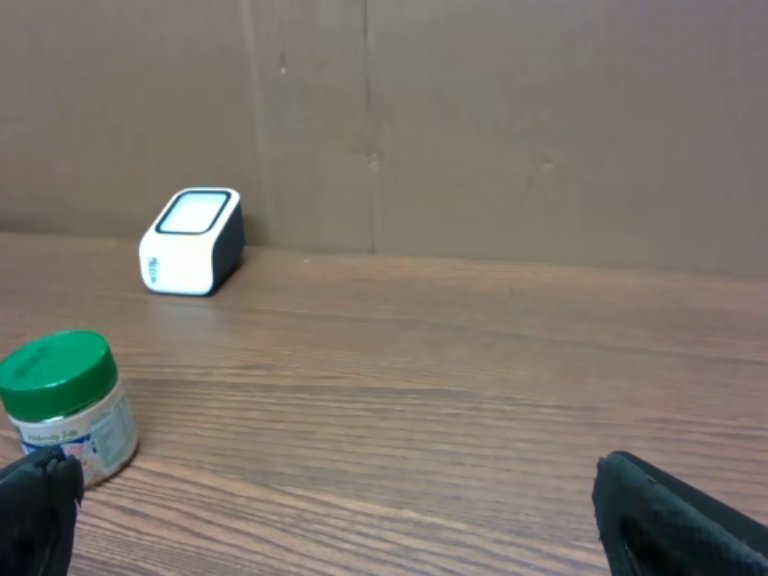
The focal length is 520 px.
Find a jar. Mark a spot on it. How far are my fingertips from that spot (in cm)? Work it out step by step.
Where the fingertips would meet: pixel (346, 476), depth ≈ 9.5 cm
Jar: pixel (58, 384), depth ≈ 29.7 cm
Forward = object depth - fingertip depth = 29.7 - 9.5 = 20.2 cm
Right of the fingertips ≈ -16.6 cm
Down from the fingertips ≈ 2.2 cm
Distance = sqrt(forward^2 + right^2 + down^2) = sqrt(20.2^2 + (-16.6)^2 + 2.2^2) = 26.2 cm
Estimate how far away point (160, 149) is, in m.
0.690
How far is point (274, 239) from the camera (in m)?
0.695
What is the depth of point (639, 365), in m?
0.415
